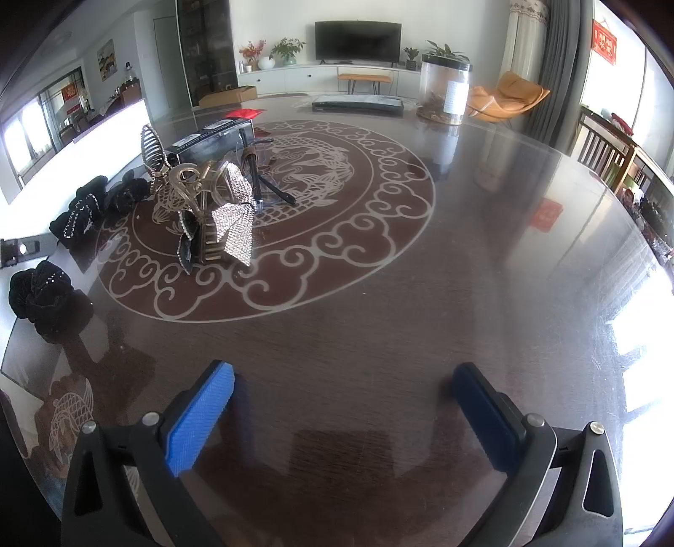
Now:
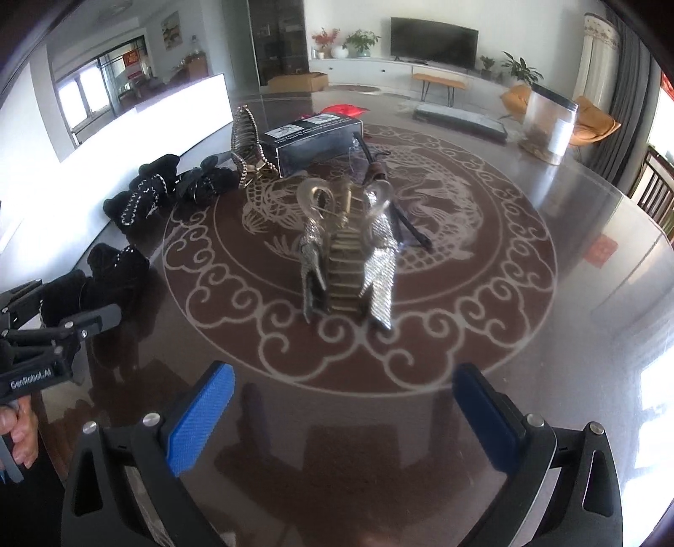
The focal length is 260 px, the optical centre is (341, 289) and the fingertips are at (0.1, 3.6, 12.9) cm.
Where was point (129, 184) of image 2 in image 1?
[69, 205]
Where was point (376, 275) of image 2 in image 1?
[230, 224]
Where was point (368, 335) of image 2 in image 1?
[233, 274]
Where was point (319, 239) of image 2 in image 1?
[194, 211]
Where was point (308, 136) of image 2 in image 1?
[203, 139]
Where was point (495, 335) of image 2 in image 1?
[353, 258]
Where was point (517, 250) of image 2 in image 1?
[387, 190]
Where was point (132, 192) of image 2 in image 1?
[71, 211]
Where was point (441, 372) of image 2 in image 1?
[295, 293]
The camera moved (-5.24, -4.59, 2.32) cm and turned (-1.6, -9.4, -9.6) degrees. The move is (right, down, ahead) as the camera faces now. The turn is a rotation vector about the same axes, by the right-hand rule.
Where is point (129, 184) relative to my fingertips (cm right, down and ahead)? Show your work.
In image 1: (69, 205)
Lens distortion: too large to triangulate
Depth by eye ≈ 18.2 cm
Right of the camera ≈ -21.5 cm
Down from the camera ≈ -10.6 cm
Offset = (right, down, depth) − fingertips = (-21.5, -10.6, 18.2) − (0.1, 3.6, 12.9) = (-21.6, -14.2, 5.3) cm
Would closing now pinch that exact spot? no
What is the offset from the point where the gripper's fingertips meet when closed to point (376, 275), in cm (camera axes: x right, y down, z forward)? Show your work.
In image 1: (230, 224)
Lens distortion: too large to triangulate
Depth by eye ≈ 12.8 cm
Right of the camera = (x − centre x) × depth / focal length = (376 − 341) × 12.8 / 260 = 1.7 cm
Down from the camera = (y − centre y) × depth / focal length = (275 − 289) × 12.8 / 260 = -0.7 cm
Offset = (right, down, depth) − fingertips = (1.7, -0.7, 12.8) − (0.1, 3.6, 12.9) = (1.6, -4.3, -0.1) cm
Would closing now pinch that exact spot? no
